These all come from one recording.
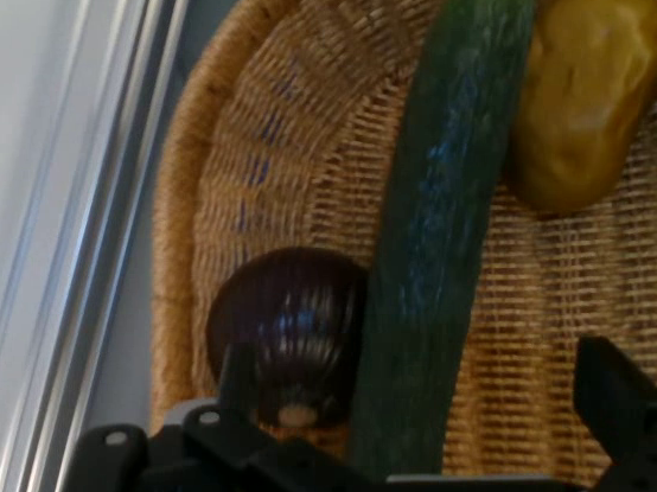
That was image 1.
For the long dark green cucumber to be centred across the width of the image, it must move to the left.
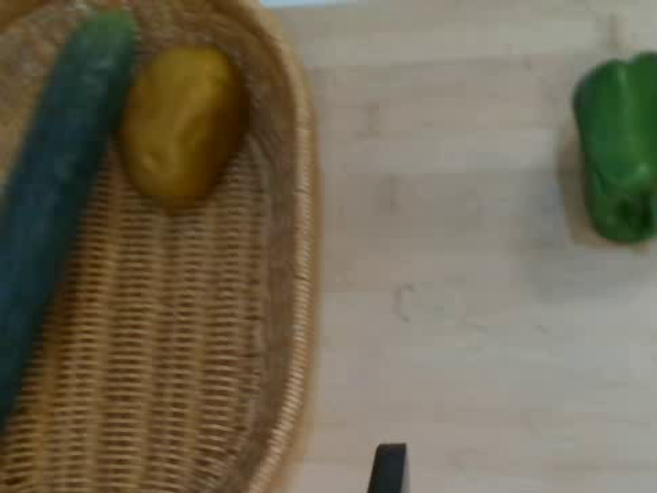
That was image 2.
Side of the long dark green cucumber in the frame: left.
